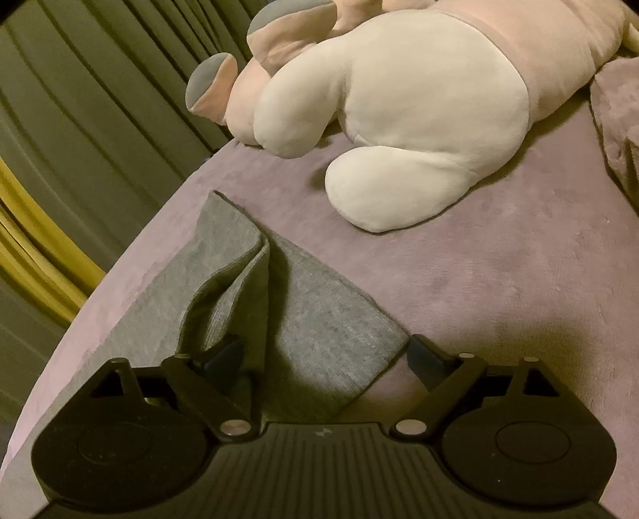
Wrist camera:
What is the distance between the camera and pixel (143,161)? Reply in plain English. The camera is separated from pixel (143,161) by 107.7 centimeters.
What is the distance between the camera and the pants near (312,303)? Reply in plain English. The camera is separated from the pants near (312,303) by 17.9 centimeters.
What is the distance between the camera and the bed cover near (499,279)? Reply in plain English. The camera is separated from the bed cover near (499,279) by 13.6 centimeters.
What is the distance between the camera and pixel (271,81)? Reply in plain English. The camera is separated from pixel (271,81) by 17.1 centimeters.
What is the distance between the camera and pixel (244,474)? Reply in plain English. The camera is separated from pixel (244,474) by 4.3 centimeters.
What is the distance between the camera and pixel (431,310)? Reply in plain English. The camera is separated from pixel (431,310) by 14.5 centimeters.
